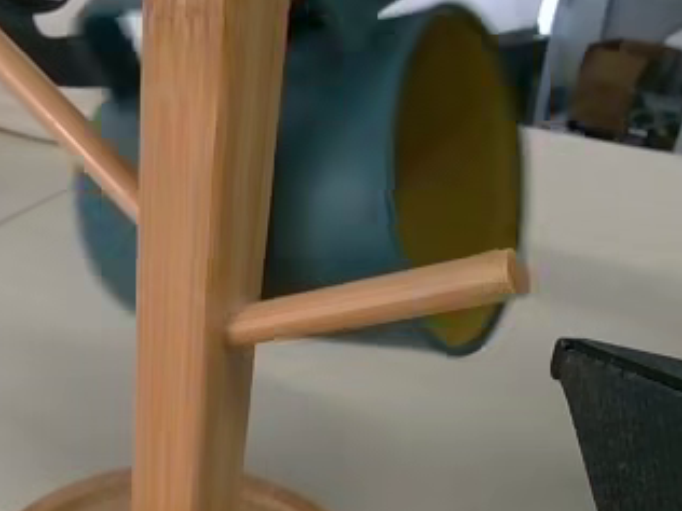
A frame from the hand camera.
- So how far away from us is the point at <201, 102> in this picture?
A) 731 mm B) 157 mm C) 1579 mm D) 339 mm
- B)
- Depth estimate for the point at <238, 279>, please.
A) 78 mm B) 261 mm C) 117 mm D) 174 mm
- D)
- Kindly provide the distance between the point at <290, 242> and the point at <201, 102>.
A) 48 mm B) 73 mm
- A)
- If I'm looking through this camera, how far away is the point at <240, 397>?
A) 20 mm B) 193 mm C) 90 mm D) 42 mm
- B)
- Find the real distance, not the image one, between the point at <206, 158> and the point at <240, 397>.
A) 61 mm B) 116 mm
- A)
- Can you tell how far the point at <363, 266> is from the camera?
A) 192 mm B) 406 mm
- A)
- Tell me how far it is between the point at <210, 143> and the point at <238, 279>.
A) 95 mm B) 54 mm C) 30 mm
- C)
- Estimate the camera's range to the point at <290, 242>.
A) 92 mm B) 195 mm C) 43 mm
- B)
